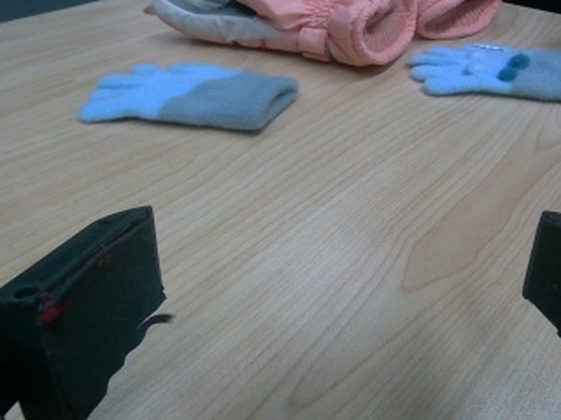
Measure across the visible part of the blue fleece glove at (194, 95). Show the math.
Actual size: about 13.5 cm
Edges: (95, 90), (292, 100)
Size in the image = sqrt((292 - 95)^2 + (100 - 90)^2) = 197 px
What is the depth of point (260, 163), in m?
0.201
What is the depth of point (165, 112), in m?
0.227
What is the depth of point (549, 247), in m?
0.081
